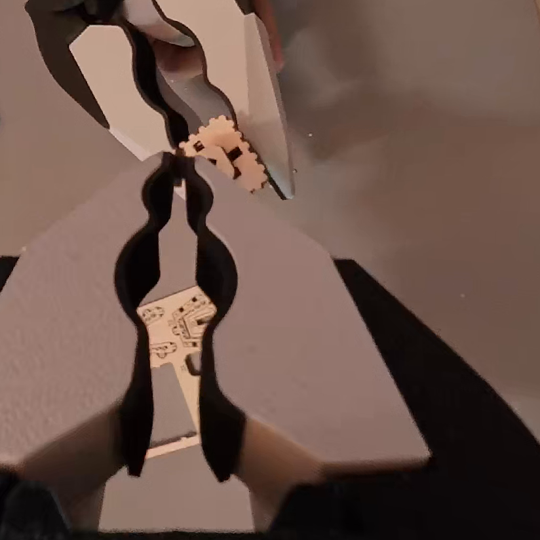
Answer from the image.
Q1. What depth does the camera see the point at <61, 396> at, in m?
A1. Approx. 0.070 metres

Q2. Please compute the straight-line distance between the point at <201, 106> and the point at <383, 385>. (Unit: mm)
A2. Approx. 274 millimetres

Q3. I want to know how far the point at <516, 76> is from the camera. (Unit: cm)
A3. Approx. 29.4 centimetres

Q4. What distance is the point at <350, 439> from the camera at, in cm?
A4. Approx. 7.2 centimetres

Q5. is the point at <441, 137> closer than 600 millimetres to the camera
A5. Yes

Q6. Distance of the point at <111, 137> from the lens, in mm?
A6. Approx. 332 millimetres

